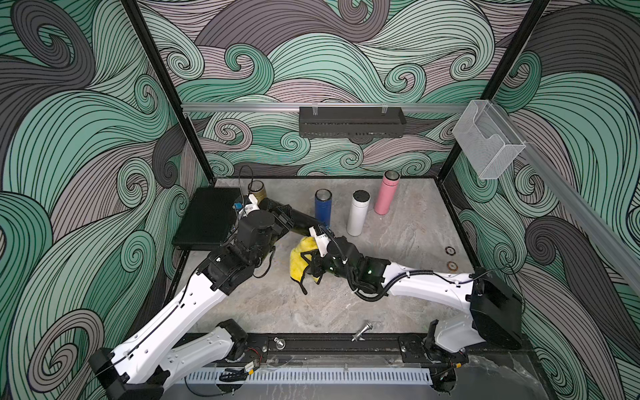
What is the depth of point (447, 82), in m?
0.92
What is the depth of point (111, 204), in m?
0.67
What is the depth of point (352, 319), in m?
0.81
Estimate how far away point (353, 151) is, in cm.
118.0
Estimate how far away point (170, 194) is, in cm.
94.8
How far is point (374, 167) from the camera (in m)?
1.24
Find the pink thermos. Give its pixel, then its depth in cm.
(386, 193), 99.7 cm
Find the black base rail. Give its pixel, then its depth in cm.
(263, 349), 74.3 cm
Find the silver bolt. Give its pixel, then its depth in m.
(368, 326), 0.771 m
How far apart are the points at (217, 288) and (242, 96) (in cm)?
77.7
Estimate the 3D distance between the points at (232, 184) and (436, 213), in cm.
98.4
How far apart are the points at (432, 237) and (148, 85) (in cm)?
120.1
